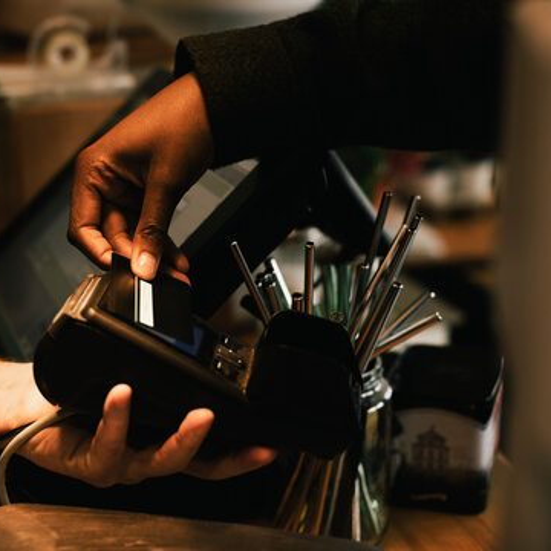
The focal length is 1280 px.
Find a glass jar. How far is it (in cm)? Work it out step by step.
Pixel: (374, 453)
Endpoints: (371, 542), (377, 358)
Size in the image = sqrt((377 - 371)^2 + (542 - 358)^2) = 184 px
Real size ≈ 12.5 cm
Depth = focal length * real size / size in the image = 1280 * 12.5 / 184 = 87.0 cm
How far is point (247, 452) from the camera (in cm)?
77.0
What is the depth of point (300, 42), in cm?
83.4
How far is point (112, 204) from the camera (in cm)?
84.8
